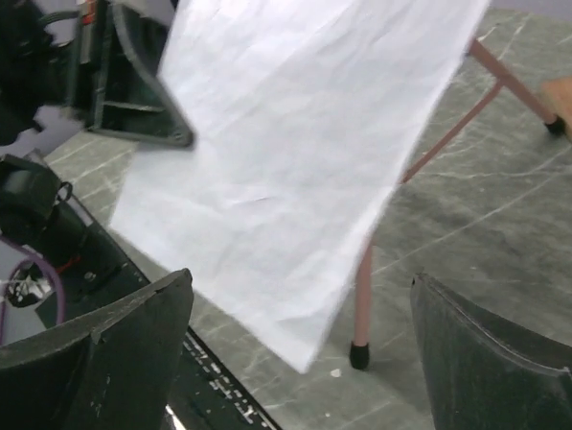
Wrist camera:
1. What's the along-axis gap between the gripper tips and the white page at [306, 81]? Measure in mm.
160 mm
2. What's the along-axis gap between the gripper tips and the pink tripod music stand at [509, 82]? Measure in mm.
313 mm
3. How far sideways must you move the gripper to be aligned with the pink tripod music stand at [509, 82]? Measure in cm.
right: 20.7 cm
